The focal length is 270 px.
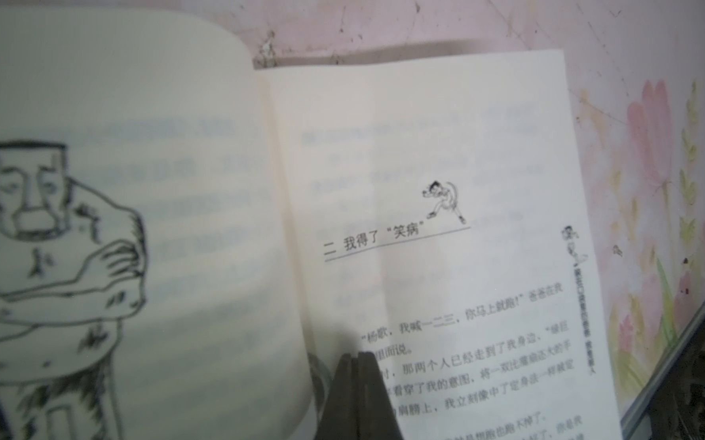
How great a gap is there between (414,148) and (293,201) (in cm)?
5.0

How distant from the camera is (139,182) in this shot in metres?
0.066

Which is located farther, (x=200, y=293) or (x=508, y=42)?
(x=508, y=42)

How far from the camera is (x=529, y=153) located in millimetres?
113

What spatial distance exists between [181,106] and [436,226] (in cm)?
9.1

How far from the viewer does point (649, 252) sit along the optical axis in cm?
23.7

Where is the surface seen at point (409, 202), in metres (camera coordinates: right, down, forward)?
(0.022, -0.006, 0.101)

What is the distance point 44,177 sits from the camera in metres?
0.063

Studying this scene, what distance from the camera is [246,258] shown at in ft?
0.251

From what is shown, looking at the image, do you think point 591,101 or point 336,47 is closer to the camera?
point 336,47

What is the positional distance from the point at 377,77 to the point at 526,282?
10.0 cm

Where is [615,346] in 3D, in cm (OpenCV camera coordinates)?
(21.2, 9.6, 21.0)

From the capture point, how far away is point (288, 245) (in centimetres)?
9.1

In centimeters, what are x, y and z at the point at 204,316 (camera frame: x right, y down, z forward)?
(-3.9, 2.3, 7.0)

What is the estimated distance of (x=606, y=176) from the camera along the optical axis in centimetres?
20.0

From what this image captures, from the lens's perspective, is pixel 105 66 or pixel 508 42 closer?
pixel 105 66

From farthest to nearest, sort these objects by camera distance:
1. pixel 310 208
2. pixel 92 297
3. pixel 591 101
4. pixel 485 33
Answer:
pixel 591 101
pixel 485 33
pixel 310 208
pixel 92 297

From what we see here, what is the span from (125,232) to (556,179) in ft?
0.510

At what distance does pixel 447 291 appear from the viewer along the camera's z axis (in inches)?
4.03

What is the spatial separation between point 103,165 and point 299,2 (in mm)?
82

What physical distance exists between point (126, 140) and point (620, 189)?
310 mm

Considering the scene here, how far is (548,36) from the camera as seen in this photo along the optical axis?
16.6 cm

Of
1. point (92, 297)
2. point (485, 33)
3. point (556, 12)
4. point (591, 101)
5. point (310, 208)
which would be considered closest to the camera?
point (92, 297)
